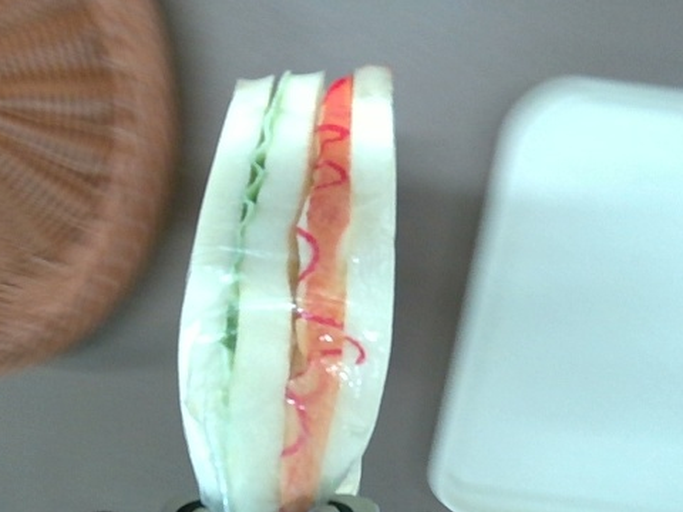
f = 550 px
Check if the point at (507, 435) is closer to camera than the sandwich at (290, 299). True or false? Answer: False.
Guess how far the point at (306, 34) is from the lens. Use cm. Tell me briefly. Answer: From where the picture was taken, the point at (306, 34) is about 28.0 cm away.
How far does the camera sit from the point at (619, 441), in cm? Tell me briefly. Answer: The distance between the lens and the point at (619, 441) is 33.5 cm.
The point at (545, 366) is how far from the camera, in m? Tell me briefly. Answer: In this image, the depth of the point at (545, 366) is roughly 0.324 m.
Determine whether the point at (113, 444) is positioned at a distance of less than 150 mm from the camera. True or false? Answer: False.
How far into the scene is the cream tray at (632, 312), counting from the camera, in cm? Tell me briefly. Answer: From the lens, the cream tray at (632, 312) is about 31.3 cm away.
